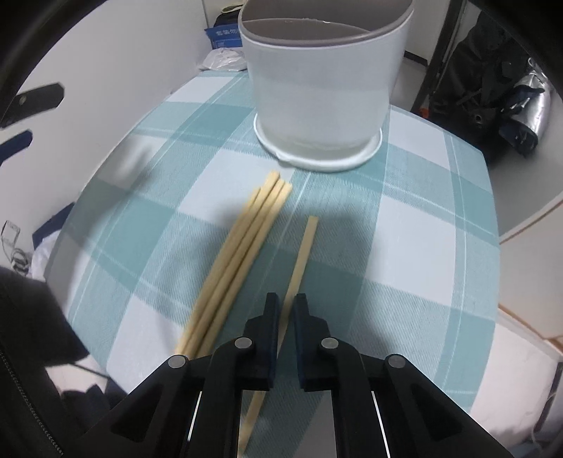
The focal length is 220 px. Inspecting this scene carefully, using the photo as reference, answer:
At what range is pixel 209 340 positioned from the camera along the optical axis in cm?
11.6

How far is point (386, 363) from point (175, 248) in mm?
144

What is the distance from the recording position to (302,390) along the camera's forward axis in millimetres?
106

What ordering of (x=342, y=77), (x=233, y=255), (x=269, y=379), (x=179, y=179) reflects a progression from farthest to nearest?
1. (x=179, y=179)
2. (x=233, y=255)
3. (x=342, y=77)
4. (x=269, y=379)

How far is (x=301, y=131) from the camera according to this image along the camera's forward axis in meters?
0.13

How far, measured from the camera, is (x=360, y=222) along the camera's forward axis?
14.7cm

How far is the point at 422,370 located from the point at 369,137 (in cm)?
17.0

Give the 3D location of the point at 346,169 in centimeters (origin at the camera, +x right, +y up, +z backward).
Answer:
(4.7, 6.0, -16.1)

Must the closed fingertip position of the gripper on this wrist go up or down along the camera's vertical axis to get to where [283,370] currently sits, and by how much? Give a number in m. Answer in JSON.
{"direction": "down", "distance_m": 0.037}

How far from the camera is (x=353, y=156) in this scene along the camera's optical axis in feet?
0.51

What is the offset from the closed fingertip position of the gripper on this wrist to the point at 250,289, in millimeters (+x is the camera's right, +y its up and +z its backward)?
(-24, 9, 0)

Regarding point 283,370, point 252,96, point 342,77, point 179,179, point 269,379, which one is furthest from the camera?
point 252,96

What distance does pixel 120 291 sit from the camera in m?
0.13

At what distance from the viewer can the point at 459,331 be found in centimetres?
11.3

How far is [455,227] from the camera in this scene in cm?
14.5

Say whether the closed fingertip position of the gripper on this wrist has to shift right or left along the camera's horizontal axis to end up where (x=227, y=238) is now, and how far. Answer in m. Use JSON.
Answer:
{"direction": "left", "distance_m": 0.041}

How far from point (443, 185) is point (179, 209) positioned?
234mm

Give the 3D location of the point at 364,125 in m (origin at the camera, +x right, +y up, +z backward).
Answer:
(0.051, 0.080, -0.123)

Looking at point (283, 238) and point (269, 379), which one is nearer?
point (269, 379)

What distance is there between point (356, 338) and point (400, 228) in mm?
85

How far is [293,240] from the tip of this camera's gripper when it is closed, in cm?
4.1

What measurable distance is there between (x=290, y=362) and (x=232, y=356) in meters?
0.06

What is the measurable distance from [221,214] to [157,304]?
7.9cm

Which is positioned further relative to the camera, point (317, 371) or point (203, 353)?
point (203, 353)

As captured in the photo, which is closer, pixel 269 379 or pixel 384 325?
pixel 269 379

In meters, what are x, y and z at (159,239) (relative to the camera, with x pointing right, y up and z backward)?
(-0.096, 0.004, -0.142)

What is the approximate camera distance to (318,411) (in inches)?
3.95
